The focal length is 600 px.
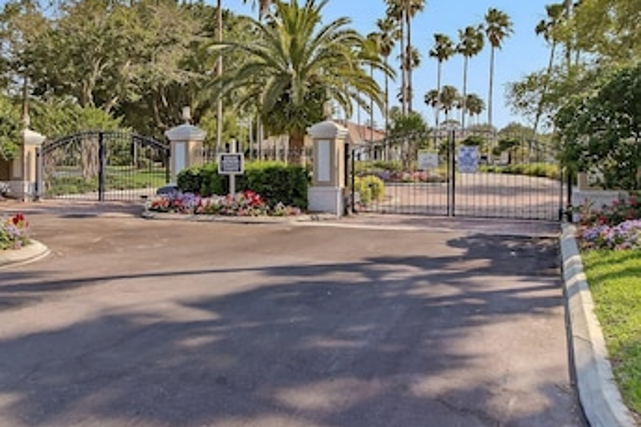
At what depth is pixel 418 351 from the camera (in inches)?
210

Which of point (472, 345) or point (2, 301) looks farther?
point (2, 301)

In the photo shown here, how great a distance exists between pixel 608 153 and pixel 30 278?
1018cm

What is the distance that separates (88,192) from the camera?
22532 mm

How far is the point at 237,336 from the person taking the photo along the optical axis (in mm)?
5643

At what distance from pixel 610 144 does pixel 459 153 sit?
190 inches

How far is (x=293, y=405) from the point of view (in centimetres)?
419

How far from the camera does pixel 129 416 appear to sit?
157 inches

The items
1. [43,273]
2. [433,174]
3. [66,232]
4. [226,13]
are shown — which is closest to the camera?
[43,273]

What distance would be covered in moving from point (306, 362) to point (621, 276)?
4506 mm

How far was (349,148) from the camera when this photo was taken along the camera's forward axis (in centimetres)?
1644

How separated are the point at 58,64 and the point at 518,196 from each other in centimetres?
2798

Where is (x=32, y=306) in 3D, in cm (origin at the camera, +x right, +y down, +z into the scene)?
(-315, 100, 667)

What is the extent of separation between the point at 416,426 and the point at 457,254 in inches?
263

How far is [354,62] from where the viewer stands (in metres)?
17.5

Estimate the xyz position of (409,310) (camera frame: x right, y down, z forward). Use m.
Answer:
(0.97, 1.04, 6.67)

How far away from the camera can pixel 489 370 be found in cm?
495

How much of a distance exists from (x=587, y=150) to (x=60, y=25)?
3437 centimetres

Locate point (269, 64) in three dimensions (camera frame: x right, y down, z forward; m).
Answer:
(-1.48, -4.33, 17.15)

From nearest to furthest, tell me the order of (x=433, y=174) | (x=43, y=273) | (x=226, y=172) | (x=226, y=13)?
(x=43, y=273), (x=226, y=172), (x=433, y=174), (x=226, y=13)

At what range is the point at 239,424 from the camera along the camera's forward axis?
3.91 m

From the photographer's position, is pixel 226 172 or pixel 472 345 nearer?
pixel 472 345

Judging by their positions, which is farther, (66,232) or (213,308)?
(66,232)
